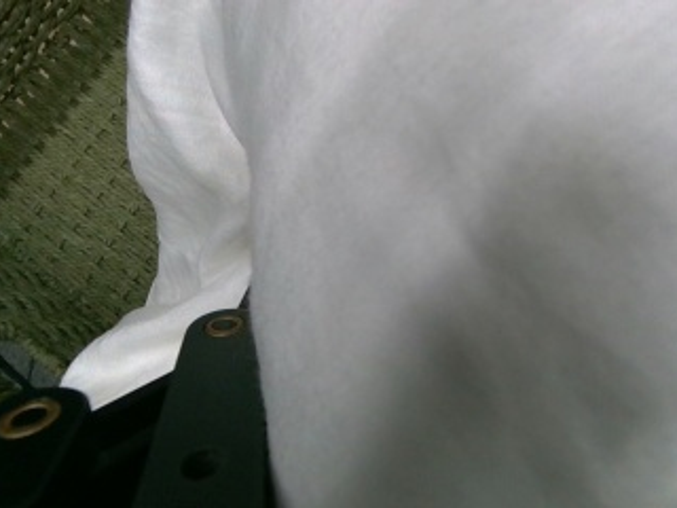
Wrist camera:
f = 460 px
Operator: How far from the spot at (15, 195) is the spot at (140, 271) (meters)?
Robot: 0.10 m
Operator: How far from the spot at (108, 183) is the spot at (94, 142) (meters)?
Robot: 0.03 m
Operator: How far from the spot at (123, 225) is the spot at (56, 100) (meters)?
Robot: 0.10 m
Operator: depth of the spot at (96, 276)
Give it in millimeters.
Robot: 298 mm
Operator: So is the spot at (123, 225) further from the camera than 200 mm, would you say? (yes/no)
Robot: yes
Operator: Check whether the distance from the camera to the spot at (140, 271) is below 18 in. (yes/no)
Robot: yes
